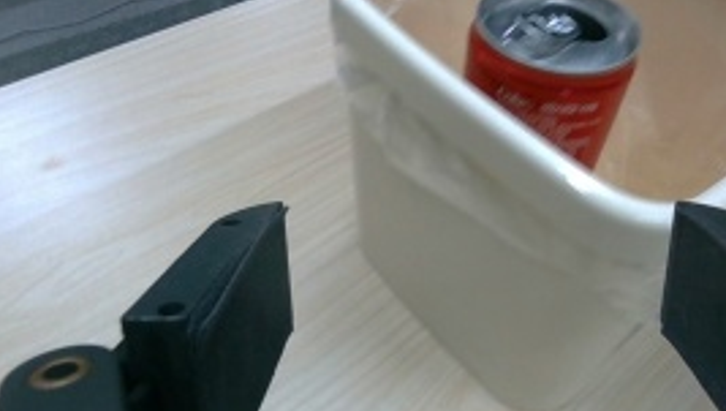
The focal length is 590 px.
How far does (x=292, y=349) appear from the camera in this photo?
0.911 ft

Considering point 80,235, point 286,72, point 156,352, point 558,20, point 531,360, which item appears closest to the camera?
point 156,352

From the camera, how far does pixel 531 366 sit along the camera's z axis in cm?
22.5

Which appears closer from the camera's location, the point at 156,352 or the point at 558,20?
the point at 156,352

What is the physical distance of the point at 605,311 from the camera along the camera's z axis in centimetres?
17.8

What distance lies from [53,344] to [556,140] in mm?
235

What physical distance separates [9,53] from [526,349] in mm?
1620

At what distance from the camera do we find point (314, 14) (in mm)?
463

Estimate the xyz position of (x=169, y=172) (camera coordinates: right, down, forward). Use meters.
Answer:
(-0.108, -0.019, 0.350)

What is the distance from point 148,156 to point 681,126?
29.2cm

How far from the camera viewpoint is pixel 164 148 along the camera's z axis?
1.190ft

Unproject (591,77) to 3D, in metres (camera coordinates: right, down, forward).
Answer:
(0.068, -0.038, 0.169)

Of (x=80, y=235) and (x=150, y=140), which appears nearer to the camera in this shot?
(x=80, y=235)

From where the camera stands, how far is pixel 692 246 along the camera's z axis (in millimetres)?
86

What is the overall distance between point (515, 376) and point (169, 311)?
195 millimetres

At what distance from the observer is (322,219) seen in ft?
1.08

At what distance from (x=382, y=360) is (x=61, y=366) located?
0.21 m

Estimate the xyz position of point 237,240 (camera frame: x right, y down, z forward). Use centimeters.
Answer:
(-1.8, 0.5, 8.8)

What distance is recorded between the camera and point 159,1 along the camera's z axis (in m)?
1.67

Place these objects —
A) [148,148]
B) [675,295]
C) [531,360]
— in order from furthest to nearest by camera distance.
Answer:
[148,148], [531,360], [675,295]

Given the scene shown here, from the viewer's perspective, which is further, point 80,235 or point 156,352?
point 80,235

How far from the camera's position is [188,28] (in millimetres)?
446

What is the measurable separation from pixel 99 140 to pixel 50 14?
1479mm
